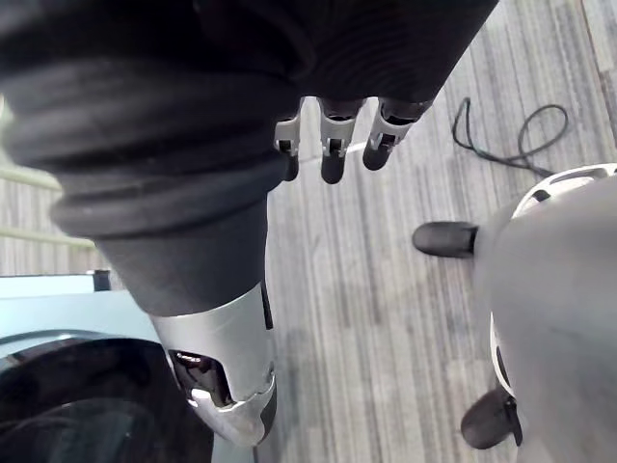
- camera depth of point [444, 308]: 55.2cm.
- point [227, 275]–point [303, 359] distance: 65.6cm.
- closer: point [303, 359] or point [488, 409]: Point [488, 409].
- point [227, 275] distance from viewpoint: 6.6cm.
